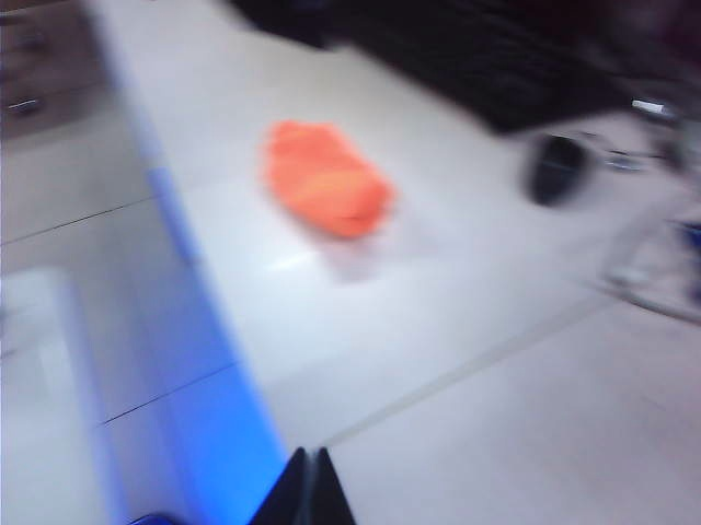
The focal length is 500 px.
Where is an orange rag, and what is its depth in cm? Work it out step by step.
Location: (318, 175)
Endpoints: (290, 209), (352, 150)
Apparent span = sqrt((352 - 290)^2 + (209 - 150)^2) = 86 px
Real span ≈ 8.8 cm
Depth = focal length * real span / apparent span = 500 * 8.8 / 86 = 51.2 cm
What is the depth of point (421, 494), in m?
0.370
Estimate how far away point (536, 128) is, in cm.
61.6
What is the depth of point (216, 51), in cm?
67.1
